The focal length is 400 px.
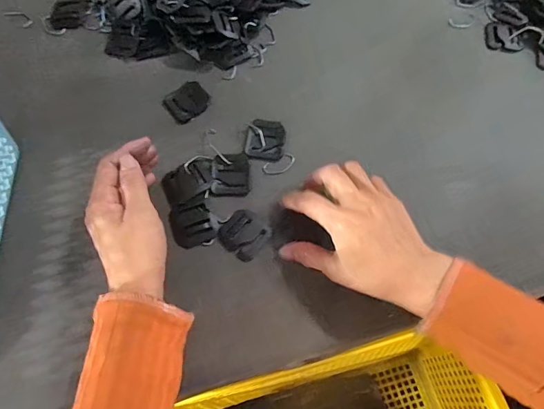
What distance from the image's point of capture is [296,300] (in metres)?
0.352

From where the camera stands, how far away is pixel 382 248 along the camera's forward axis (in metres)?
0.300

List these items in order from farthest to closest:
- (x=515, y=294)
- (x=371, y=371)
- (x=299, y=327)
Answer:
(x=371, y=371) > (x=299, y=327) > (x=515, y=294)

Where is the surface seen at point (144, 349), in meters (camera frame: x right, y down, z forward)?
(-0.089, 0.102, 0.279)

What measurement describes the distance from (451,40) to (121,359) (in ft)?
1.576

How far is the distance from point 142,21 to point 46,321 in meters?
0.326

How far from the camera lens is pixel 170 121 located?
0.413 m

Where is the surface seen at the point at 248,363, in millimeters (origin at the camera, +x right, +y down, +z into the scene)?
(-20, 135, 337)

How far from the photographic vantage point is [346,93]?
1.488 feet

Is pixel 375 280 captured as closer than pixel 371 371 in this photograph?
Yes

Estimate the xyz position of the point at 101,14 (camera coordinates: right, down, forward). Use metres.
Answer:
(-0.202, -0.225, 0.472)

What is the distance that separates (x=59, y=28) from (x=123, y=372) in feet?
1.316

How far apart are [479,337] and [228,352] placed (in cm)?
19.3

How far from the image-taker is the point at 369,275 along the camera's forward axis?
305 millimetres

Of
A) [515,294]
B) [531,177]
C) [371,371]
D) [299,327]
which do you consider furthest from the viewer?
[371,371]

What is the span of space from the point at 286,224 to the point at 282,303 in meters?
0.073

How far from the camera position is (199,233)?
364 mm

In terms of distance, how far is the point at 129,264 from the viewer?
0.301m

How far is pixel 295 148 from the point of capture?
41.1 cm

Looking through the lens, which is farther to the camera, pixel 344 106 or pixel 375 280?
pixel 344 106

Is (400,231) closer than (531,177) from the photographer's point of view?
Yes

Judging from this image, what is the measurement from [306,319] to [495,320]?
0.146m

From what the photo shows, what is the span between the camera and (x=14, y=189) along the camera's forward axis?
0.379m
